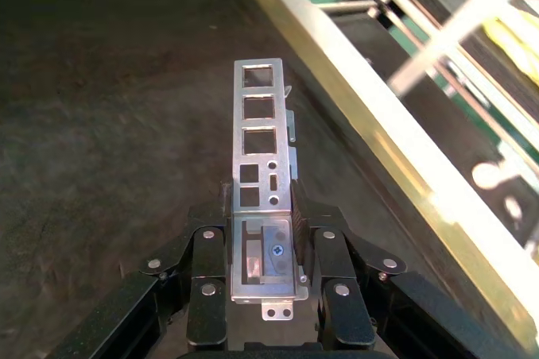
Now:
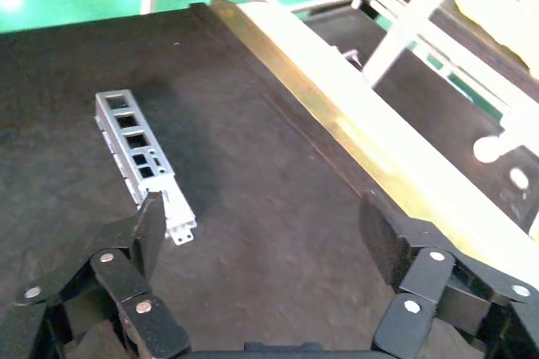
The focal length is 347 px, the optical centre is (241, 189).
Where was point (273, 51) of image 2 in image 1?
[314, 49]
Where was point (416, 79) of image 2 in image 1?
[425, 94]
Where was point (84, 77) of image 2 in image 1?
[114, 51]
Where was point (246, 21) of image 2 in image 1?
[287, 13]
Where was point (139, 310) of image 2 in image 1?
on the gripper
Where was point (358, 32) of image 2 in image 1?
[375, 41]
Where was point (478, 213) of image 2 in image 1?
[500, 245]
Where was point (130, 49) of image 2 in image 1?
[165, 27]
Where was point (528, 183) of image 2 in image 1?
[521, 214]
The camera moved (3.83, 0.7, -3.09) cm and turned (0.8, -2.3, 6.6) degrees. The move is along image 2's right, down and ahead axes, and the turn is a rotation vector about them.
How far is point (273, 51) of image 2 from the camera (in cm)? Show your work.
Same point in image 1: (314, 49)
Lens distortion: small
Corrected for the turn = (314, 49) rotated by (-0.8, 2.3, -6.6) degrees = (312, 45)
Disparity in x = 312 - 273 = 39 px
Pixels from centre = 312 - 241 = 71 px
Depth = (focal length × move right - pixels from centre × move ahead) / disparity = (347 × 3.83 - 71 × (-3.09)) / 39 = (1329.01 - (-219.39)) / 39 = 1548.4 / 39 = 39.7 cm
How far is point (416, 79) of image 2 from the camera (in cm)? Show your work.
Same point in image 1: (425, 94)
Lens distortion: small
Corrected for the turn = (425, 94) rotated by (-0.8, 2.3, -6.6) degrees = (430, 76)
Disparity in x = 430 - 416 = 14 px
Pixels from centre = 430 - 241 = 189 px
Depth = (focal length × move right - pixels from centre × move ahead) / disparity = (347 × 3.83 - 189 × (-3.09)) / 14 = (1329.01 - (-584.01)) / 14 = 1913.02 / 14 = 136.6 cm
